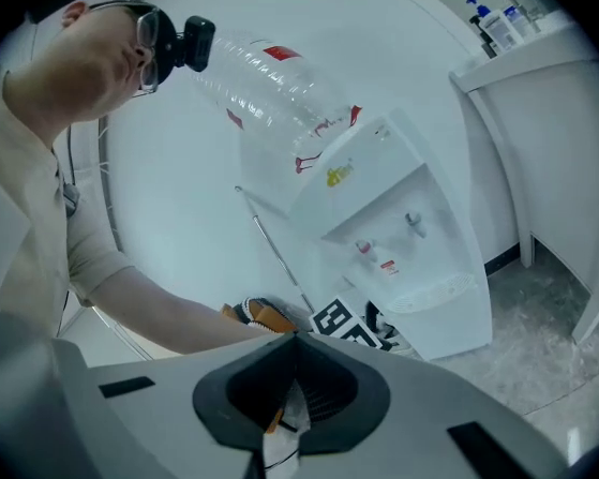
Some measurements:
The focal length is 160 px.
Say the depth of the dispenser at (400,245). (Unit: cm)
Approx. 33.3 centimetres
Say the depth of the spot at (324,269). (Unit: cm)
Approx. 80.3 centimetres
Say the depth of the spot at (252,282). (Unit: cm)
Approx. 105.5 centimetres
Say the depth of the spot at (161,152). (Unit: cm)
Approx. 75.4 centimetres
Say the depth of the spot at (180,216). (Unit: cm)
Approx. 97.6 centimetres
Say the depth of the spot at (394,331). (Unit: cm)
Approx. 57.4 centimetres
